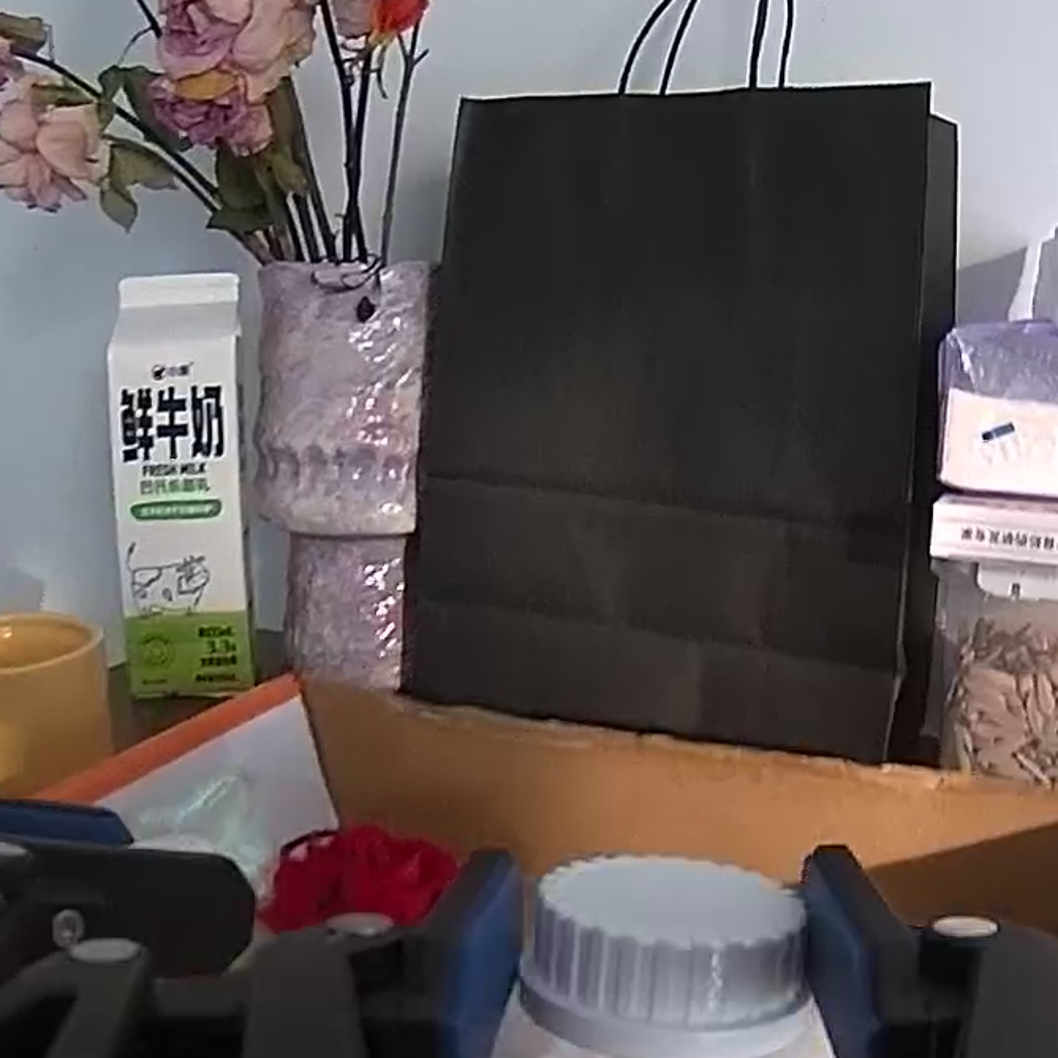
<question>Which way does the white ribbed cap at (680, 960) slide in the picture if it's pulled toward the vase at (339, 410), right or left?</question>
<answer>left</answer>
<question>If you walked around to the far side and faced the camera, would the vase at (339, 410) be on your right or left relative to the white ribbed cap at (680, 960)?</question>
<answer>right</answer>
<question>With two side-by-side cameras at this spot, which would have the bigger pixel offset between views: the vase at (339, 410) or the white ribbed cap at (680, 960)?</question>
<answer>the white ribbed cap</answer>
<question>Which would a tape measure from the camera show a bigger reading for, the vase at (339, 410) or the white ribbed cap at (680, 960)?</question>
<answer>the vase</answer>
